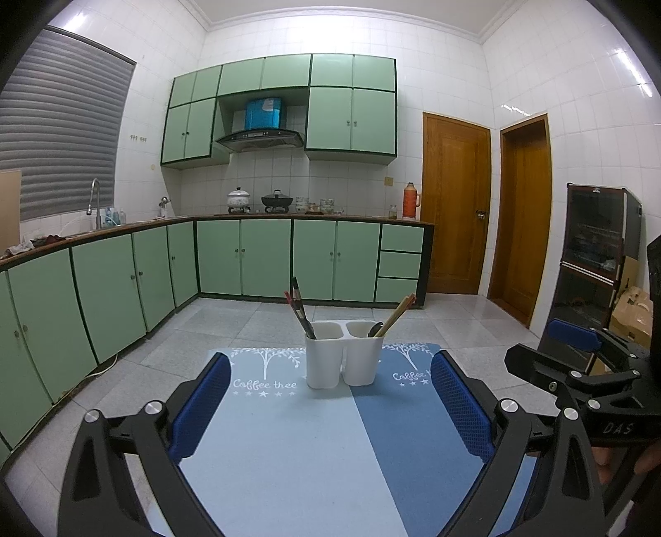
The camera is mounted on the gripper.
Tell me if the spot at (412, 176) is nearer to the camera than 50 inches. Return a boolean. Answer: false
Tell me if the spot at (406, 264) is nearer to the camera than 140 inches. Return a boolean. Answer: true
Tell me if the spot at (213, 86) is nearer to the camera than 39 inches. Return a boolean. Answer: false
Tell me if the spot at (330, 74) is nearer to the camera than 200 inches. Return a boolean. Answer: true
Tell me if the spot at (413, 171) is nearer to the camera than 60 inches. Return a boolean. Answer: false
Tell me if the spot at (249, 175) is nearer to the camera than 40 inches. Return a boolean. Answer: false
